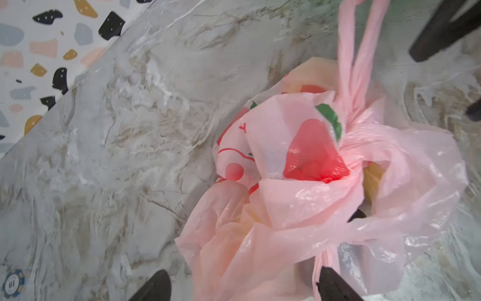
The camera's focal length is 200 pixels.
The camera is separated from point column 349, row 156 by 127mm.
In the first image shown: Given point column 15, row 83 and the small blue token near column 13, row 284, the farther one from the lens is point column 15, row 83.
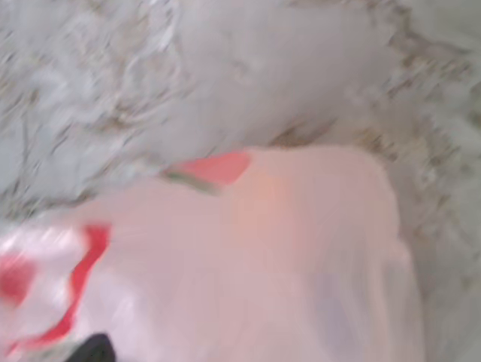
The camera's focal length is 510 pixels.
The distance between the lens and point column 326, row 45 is 371mm.
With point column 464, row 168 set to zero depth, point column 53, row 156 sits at 172mm.
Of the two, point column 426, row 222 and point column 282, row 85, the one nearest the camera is point column 426, row 222.
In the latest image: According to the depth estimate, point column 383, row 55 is 347mm from the camera.
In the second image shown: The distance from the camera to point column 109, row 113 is 463mm.
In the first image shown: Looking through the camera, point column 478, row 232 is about 200mm away.
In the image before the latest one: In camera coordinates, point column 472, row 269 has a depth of 190mm.
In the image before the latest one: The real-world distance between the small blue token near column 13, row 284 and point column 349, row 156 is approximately 517mm.
